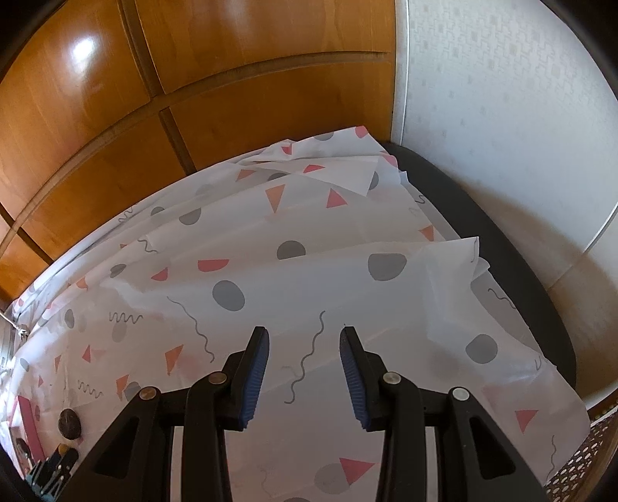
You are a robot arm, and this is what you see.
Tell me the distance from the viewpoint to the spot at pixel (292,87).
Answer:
28.1cm
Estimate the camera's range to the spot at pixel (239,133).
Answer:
31.3cm
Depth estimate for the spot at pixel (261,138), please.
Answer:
33.3cm
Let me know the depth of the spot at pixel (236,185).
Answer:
31.0cm
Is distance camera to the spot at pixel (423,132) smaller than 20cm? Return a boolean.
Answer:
False
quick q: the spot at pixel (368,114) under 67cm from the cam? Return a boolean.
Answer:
True
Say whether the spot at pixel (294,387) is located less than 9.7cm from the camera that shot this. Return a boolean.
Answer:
False
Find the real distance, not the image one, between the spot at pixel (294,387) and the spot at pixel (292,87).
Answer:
38.5cm
